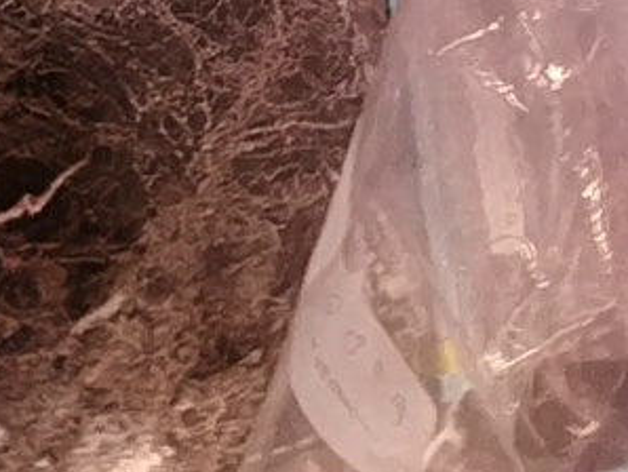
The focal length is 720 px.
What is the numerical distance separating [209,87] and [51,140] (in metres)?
0.06

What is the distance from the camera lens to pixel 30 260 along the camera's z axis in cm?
15.9

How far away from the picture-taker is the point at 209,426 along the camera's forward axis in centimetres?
19.5

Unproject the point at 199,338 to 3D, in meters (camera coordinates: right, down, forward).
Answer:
(-0.031, 0.028, 0.195)

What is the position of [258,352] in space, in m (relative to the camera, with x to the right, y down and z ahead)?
(-0.016, 0.035, 0.212)

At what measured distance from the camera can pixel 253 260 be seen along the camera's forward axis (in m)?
0.21

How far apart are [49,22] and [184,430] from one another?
0.11 m

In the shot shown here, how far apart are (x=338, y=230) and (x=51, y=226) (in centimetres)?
10.9

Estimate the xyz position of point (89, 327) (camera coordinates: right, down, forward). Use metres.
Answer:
(-0.054, 0.023, 0.169)

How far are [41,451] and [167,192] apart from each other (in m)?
0.08

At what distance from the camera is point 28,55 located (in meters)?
0.16

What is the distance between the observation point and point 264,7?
0.23m

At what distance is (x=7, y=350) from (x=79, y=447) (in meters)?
0.03

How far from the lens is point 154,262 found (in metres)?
0.19

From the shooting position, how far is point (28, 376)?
0.508 ft

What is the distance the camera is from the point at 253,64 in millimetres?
226

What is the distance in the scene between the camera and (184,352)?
191 mm
